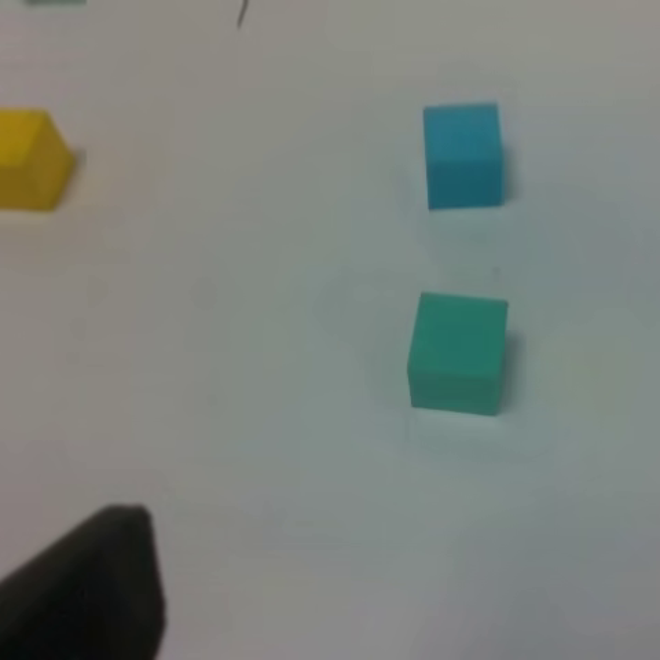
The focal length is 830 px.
If the blue block at pixel (461, 134) were picked up and set down at the yellow block at pixel (36, 164), it would have traveled across the image to the left.
The yellow block at pixel (36, 164) is offset from the teal-green cube at pixel (458, 343), in the camera's directions, by 218 mm to the left, 93 mm up and 83 mm forward.
In image terms, the vertical direction the teal-green cube at pixel (458, 343) must move to reach the blue block at pixel (461, 134) is up.
